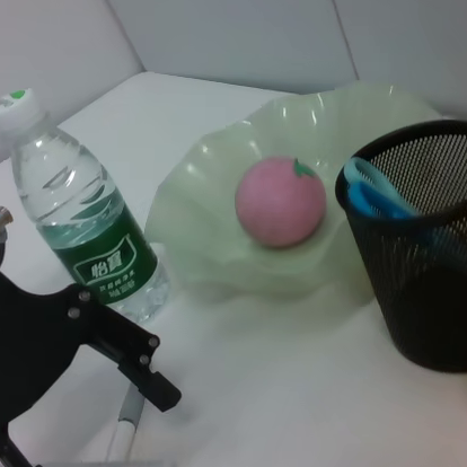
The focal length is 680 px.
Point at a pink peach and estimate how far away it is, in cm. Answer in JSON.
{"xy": [280, 201], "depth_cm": 46.1}
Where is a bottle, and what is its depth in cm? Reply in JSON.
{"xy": [81, 216], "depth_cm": 43.6}
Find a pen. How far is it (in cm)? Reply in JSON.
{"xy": [128, 428], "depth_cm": 39.8}
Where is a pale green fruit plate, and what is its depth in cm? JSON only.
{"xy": [205, 169], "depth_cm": 54.1}
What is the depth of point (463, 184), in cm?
36.4
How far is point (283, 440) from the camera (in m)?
0.359
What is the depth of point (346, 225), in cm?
38.9
